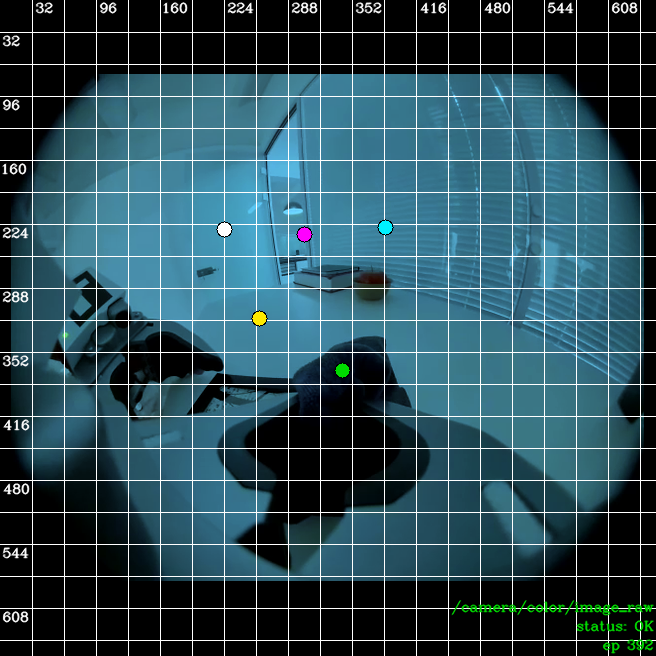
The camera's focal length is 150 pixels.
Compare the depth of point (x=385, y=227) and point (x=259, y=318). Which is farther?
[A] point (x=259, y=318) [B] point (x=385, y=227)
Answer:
[B] point (x=385, y=227)
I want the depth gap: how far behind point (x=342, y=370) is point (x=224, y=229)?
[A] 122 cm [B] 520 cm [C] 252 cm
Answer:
[A] 122 cm
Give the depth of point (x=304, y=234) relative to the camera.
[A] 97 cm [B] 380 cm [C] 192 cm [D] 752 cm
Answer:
[A] 97 cm
